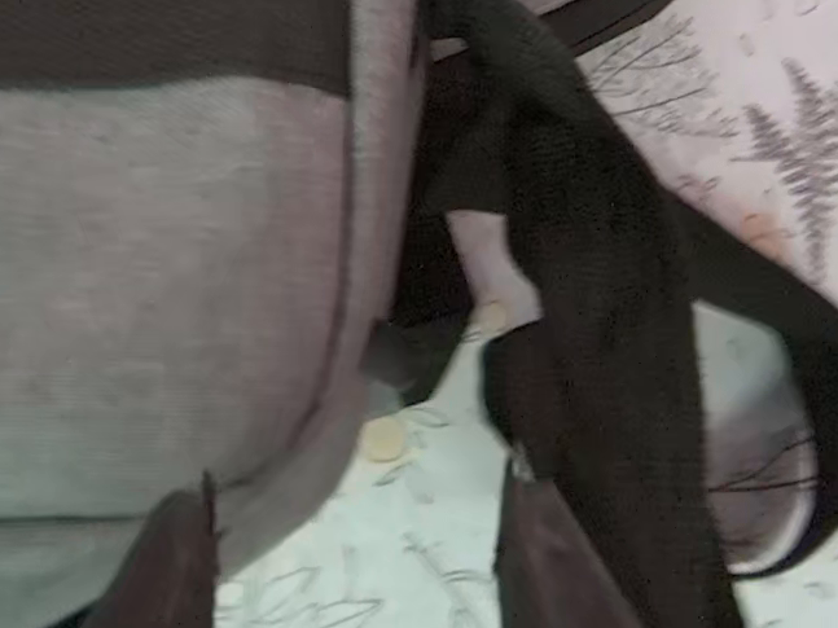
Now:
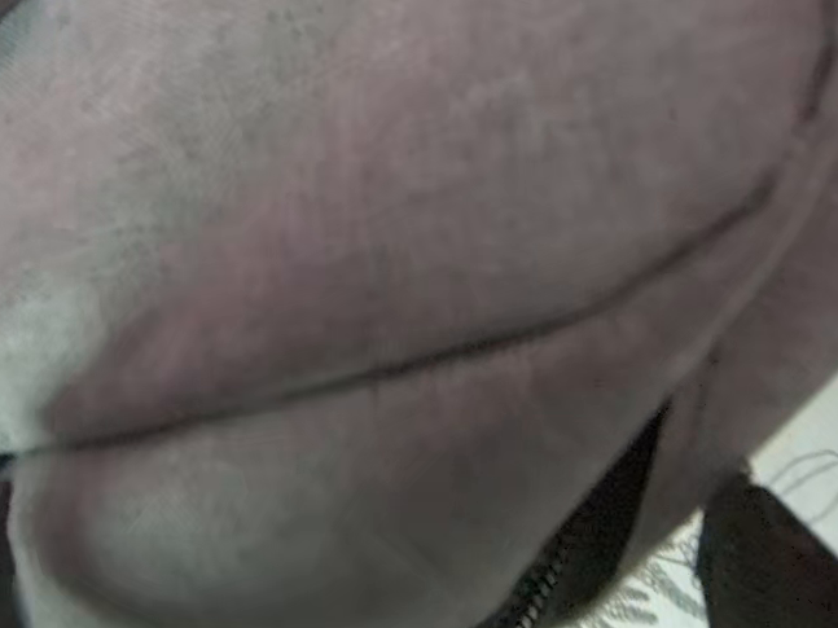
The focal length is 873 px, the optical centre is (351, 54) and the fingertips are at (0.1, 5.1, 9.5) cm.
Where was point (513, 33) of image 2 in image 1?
[164, 337]
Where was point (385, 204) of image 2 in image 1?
[39, 412]
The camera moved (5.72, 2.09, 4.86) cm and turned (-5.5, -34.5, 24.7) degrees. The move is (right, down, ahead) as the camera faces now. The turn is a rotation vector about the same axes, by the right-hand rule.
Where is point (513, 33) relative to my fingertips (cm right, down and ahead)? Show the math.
In image 1: (164, 337)
Lens distortion: small
With the camera's turn undone = (164, 337) rotated by (5.5, 34.5, -24.7) degrees = (825, 205)
Shift in x = 825 - 513 = 312 px
Pixels from centre = 825 - 351 = 474 px
Depth = (focal length * move right - pixels from centre * move ahead) / shift = (873 * 5.72 - 474 * 4.86) / 312 = (4993.56 - 2303.64) / 312 = 2689.92 / 312 = 8.6 cm
Right of the camera = (x - centre x) * depth / focal length = (513 - 351) * 8.6 / 873 = 1.6 cm
Down from the camera = (y - centre y) * depth / focal length = (33 - 54) * 8.6 / 873 = -0.2 cm
Offset = (right, down, depth) - fingertips = (1.6, -0.2, 8.6) - (0.1, 5.1, 9.5) = (1.5, -5.3, -0.9) cm
Would the fingertips close on that exact spot? no
